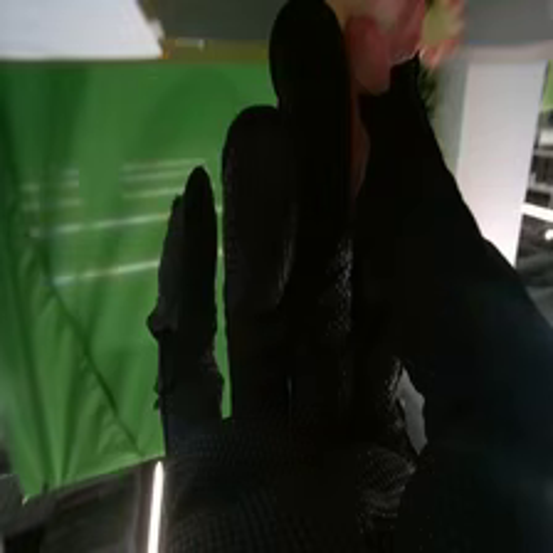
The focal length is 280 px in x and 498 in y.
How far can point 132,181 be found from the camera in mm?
1170

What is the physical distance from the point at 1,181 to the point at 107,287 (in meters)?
0.400

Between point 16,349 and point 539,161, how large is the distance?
5.340 meters

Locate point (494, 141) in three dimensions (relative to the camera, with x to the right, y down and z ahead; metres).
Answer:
(1.570, -0.542, 2.009)

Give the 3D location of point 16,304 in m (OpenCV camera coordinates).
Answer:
(-1.042, 0.068, 1.096)

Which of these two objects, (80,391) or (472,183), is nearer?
(80,391)

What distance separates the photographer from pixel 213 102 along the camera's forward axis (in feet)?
3.936

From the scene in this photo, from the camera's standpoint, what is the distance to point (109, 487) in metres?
2.045

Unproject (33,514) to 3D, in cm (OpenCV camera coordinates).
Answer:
(-179.2, 98.7, 202.1)

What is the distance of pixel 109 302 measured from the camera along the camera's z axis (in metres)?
1.229

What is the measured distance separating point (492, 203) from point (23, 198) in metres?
2.826

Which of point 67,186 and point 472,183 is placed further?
point 472,183

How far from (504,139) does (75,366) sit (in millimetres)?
2798

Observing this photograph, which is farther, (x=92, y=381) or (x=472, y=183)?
(x=472, y=183)

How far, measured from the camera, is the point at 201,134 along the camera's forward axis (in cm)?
121.4

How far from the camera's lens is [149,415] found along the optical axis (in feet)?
4.567

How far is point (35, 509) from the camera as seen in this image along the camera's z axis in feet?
6.632

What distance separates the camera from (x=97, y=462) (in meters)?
1.349

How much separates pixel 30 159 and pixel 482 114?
2.556m

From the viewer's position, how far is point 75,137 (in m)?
1.073

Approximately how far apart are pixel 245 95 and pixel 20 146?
0.850 metres
